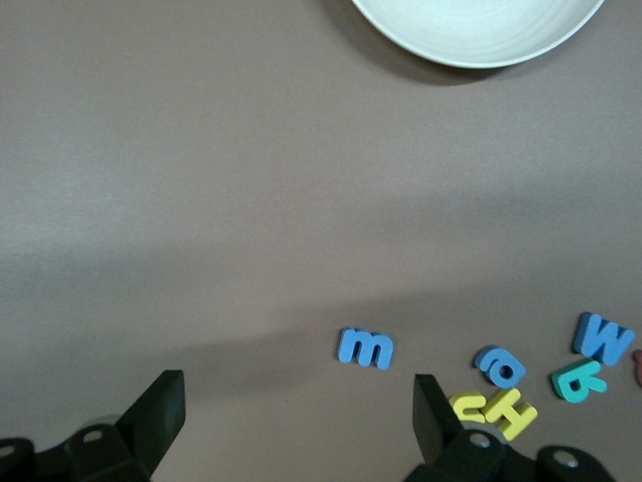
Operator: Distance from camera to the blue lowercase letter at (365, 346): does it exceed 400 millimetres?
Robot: No
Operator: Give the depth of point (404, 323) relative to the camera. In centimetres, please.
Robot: Approx. 27.8 centimetres
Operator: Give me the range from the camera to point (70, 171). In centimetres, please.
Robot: Approx. 25.1 centimetres
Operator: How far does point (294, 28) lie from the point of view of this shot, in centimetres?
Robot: Approx. 25.5 centimetres
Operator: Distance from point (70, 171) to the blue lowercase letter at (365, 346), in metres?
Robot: Approx. 0.228 metres
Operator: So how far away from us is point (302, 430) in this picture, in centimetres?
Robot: Approx. 27.8 centimetres
